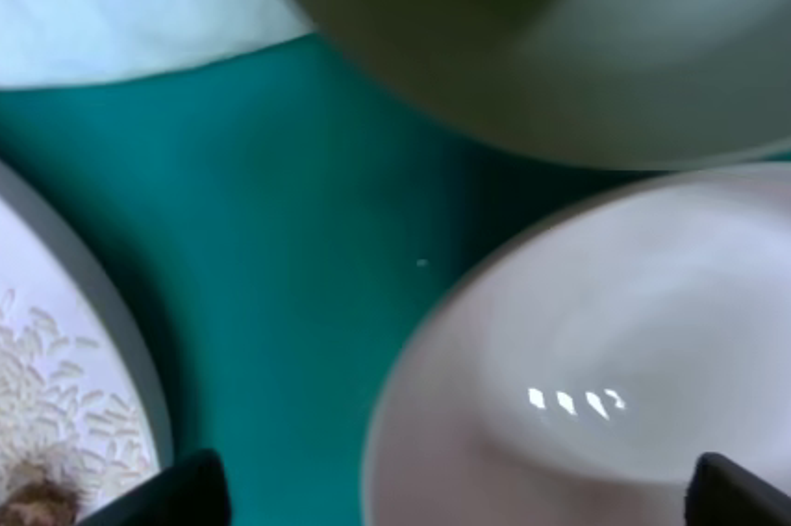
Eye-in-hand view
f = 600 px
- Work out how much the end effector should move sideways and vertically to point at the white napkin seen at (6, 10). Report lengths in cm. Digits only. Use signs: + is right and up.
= [-9.0, +6.8]
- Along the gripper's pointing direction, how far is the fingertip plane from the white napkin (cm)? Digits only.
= 5.7
